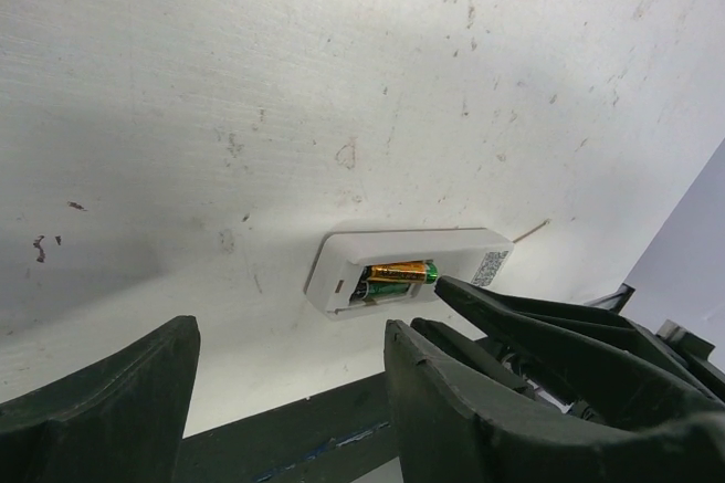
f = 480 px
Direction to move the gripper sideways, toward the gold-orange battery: right.
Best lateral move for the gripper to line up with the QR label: right.
